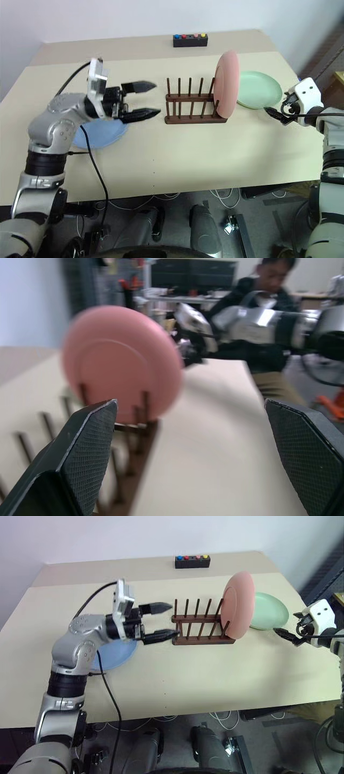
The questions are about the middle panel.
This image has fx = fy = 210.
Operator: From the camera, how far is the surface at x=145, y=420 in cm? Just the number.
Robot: 34.1
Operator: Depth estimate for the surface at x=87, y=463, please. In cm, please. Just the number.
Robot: 6.9
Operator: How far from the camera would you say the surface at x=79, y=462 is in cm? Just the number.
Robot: 6.4
